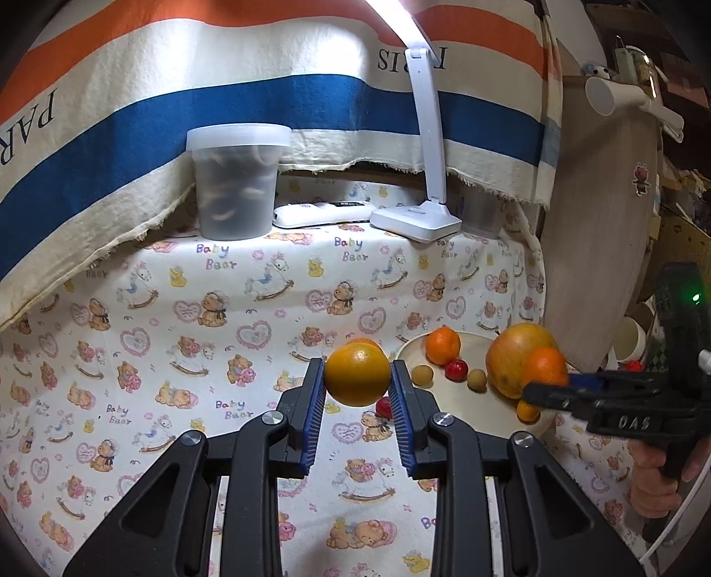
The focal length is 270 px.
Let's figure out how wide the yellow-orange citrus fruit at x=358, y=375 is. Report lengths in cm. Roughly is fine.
3cm or so.
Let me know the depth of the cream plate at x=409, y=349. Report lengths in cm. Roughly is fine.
Around 32cm.
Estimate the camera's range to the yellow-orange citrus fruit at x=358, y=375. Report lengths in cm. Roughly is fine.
About 10cm.
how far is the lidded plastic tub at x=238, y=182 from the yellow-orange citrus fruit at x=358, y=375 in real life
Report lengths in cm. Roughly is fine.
Estimated: 20cm.
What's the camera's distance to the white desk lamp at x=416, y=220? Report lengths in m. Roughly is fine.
Estimated at 0.29m.
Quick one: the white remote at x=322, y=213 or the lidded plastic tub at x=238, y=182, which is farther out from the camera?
The white remote is farther.
